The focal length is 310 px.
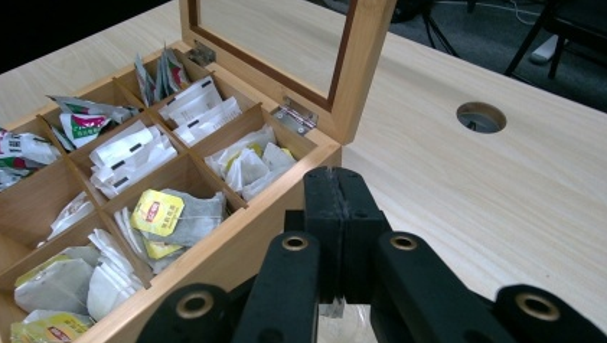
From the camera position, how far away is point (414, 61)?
0.41 meters

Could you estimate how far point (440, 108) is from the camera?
1.149 feet

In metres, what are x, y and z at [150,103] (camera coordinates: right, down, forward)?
(-0.134, -0.060, 0.273)

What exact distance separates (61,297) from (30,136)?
0.481ft

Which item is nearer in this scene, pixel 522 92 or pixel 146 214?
pixel 146 214

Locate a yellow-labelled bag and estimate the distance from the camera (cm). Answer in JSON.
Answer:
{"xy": [166, 215], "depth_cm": 21.4}

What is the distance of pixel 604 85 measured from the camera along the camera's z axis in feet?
4.09

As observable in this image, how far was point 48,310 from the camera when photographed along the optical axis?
7.39 inches

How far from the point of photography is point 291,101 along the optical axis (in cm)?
24.8

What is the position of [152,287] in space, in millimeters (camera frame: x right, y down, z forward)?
(-83, 64, 171)

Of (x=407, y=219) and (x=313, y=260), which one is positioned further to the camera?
(x=407, y=219)

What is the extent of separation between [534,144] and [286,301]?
34.9 cm

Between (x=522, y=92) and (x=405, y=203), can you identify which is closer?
(x=405, y=203)

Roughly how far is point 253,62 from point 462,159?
8.53 inches

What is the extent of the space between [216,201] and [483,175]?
24.0 cm

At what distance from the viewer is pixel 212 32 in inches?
11.79

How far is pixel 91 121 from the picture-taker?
0.27 meters

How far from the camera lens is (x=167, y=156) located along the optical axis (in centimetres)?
23.2
